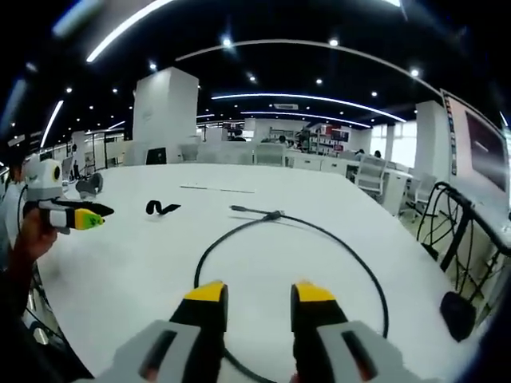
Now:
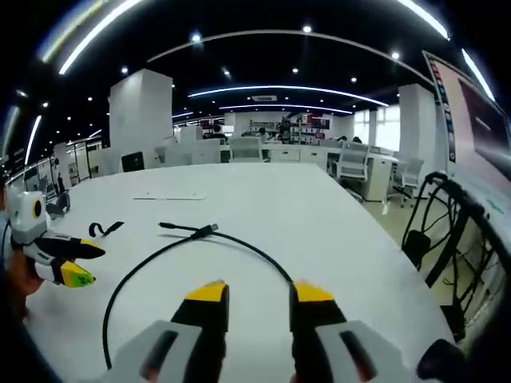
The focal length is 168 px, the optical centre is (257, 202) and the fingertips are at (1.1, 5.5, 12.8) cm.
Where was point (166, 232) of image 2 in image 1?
[236, 214]
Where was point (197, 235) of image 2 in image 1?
[268, 218]
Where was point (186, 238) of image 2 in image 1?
[257, 220]
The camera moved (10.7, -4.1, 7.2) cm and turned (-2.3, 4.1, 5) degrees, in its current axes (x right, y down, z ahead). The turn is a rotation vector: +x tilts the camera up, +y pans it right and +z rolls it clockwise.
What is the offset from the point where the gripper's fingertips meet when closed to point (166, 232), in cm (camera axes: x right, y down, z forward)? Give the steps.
In image 1: (236, 214)
Lens distortion: too large to triangulate
Depth by eye ≈ 30.4 cm
Right of the camera ≈ -18.6 cm
Down from the camera ≈ 6.1 cm
From the fingertips = (right, down, depth) − fingertips = (-18.6, 6.1, 30.4) − (1.1, 5.5, 12.8) = (-19.7, 0.6, 17.6) cm
If I closed now, would that point be between the fingertips? no
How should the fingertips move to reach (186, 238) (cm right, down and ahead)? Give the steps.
In image 1: (257, 220)
Lens distortion: too large to triangulate
Depth by eye ≈ 27.8 cm
Right of the camera ≈ -12.8 cm
Down from the camera ≈ 6.3 cm
From the fingertips = (right, down, depth) − fingertips = (-12.8, 6.3, 27.8) − (1.1, 5.5, 12.8) = (-13.9, 0.8, 15.0) cm
If I closed now, would that point be between the fingertips? no
